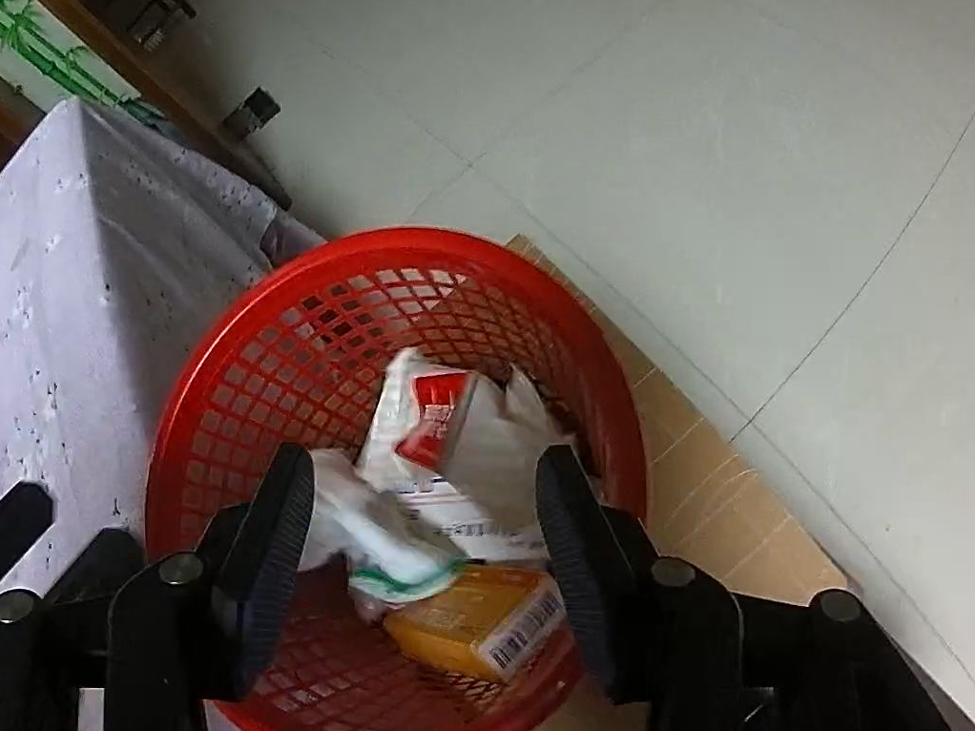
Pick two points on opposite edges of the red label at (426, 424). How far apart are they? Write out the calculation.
Physical span ~ 4.1 cm
Endpoints: (414, 463), (444, 372)
Span in pixels = sqrt((444 - 414)**2 + (463 - 372)**2) = 96 px
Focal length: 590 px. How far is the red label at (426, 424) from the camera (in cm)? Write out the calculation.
Distance from the camera = focal length * physical span / span in pixels = 590 * 4.1 / 96 = 25.2 cm
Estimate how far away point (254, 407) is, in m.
0.269
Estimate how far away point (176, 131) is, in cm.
115.8
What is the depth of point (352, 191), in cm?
140.8
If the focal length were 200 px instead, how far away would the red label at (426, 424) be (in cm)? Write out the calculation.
Distance from the camera = focal length * physical span / span in pixels = 200 * 4.1 / 96 = 8.5 cm
